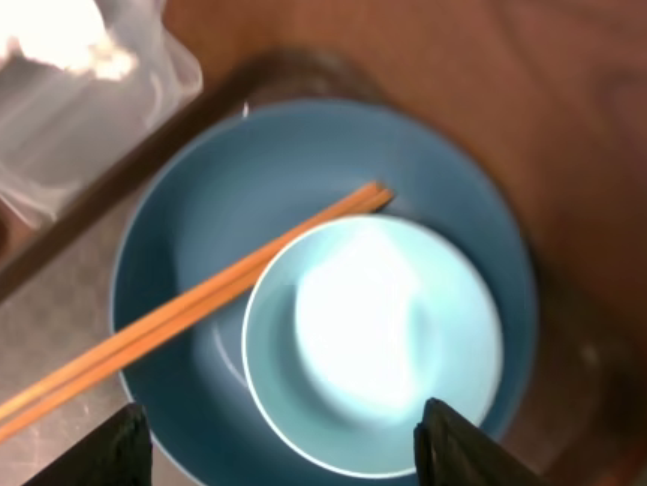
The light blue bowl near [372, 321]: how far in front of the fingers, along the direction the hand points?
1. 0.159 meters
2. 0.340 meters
1
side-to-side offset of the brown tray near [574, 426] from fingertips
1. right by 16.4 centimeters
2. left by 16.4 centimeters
1
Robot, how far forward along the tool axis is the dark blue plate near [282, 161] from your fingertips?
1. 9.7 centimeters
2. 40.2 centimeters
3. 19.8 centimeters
3
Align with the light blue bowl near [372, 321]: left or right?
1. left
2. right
2
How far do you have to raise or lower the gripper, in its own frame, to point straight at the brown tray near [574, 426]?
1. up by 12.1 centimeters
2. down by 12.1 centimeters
2
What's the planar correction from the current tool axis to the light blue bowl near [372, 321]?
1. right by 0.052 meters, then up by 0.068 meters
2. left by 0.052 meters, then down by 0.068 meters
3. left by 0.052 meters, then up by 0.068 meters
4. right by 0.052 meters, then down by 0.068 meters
4
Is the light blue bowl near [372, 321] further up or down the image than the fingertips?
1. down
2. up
2
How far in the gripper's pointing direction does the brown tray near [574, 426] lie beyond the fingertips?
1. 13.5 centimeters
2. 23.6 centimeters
1
